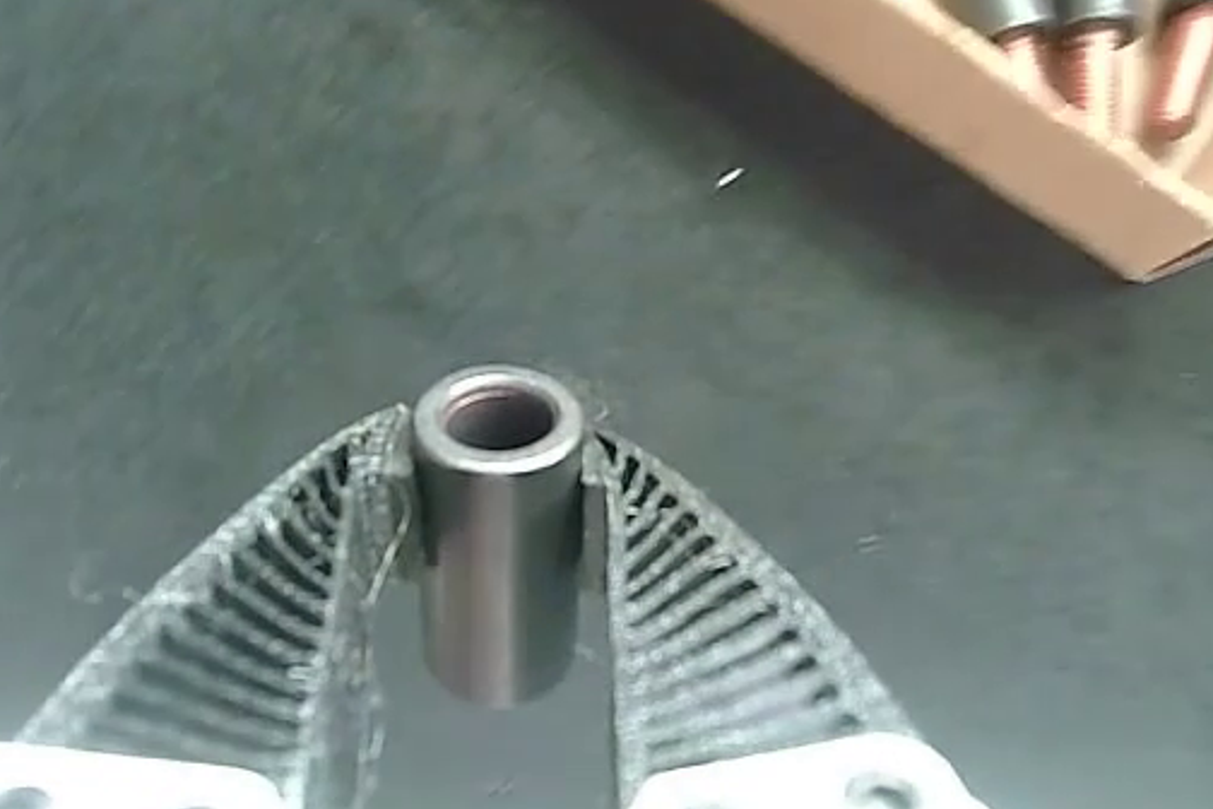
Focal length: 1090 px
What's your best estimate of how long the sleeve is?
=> 4.2 centimetres
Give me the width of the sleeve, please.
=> 1.8 centimetres
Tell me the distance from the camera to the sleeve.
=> 12.1 centimetres
